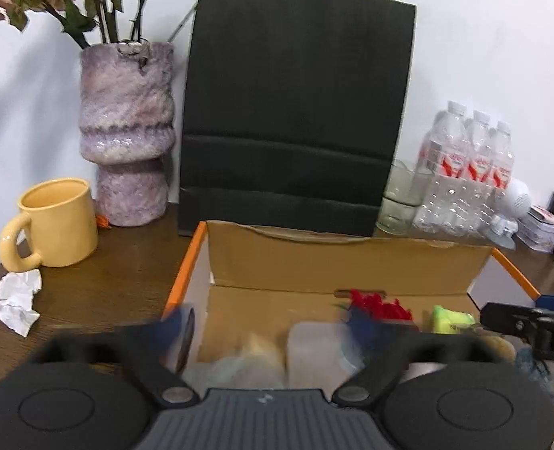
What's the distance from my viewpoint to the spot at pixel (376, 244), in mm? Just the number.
269

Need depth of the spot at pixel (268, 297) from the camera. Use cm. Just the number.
27.9

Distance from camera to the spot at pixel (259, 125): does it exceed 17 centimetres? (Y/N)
Y

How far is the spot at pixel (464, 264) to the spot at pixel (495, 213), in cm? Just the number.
29.3

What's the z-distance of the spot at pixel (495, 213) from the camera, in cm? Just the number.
47.3

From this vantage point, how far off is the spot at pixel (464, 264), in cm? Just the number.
28.9

